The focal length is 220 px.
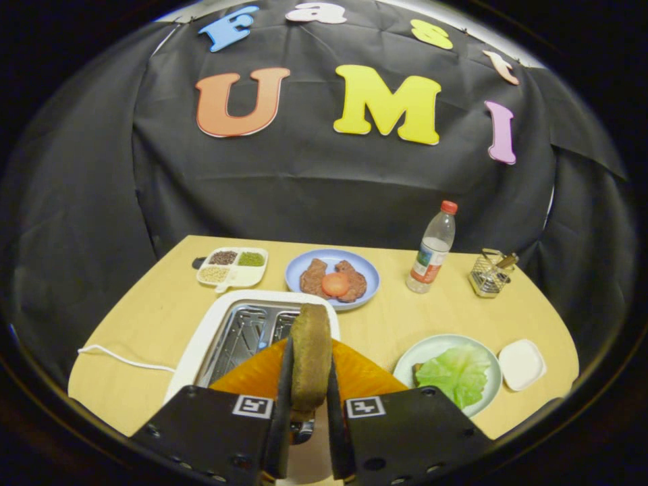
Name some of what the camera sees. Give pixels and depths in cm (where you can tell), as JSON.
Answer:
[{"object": "bottle", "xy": [433, 250], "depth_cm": 39.6}, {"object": "toaster", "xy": [244, 331]}, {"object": "leafy greens", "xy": [454, 372], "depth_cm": 20.3}, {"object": "blue plate", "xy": [333, 260], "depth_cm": 52.4}, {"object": "pale green plate", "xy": [429, 347], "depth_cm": 28.1}, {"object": "wooden table", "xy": [163, 317], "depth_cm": 30.1}]

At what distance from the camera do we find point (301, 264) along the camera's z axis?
1.617 feet

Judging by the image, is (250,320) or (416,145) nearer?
(250,320)

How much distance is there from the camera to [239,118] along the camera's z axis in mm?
526

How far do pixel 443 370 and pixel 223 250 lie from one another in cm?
56.4

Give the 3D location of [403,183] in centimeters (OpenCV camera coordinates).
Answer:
(25.7, -22.0, 64.8)

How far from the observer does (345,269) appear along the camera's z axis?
48.5cm

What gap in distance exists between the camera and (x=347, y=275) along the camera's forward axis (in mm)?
467

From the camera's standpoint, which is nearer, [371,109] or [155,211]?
[371,109]

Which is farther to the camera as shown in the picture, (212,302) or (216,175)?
(216,175)

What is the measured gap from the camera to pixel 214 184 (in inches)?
24.54

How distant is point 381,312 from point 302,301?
257 millimetres

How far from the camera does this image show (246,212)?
26.66 inches

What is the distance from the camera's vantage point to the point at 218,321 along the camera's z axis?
0.155 metres

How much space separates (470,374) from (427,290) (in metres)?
0.269

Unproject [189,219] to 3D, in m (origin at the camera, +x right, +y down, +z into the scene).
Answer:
(-0.490, -0.104, 0.680)

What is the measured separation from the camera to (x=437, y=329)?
34.0 centimetres

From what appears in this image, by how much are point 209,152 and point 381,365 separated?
0.773 m
